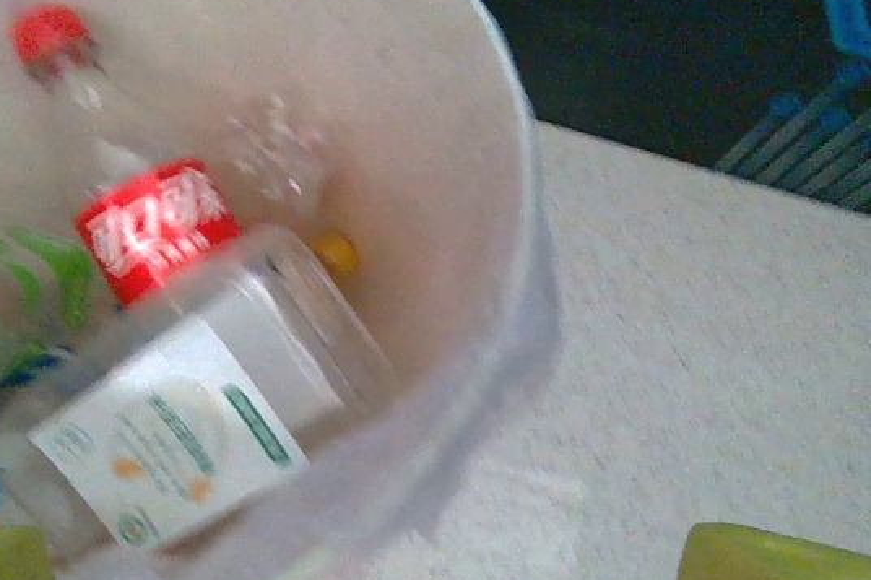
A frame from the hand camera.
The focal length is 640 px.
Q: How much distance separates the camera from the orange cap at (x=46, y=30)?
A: 10.3 inches
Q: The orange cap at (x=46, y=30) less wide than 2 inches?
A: yes
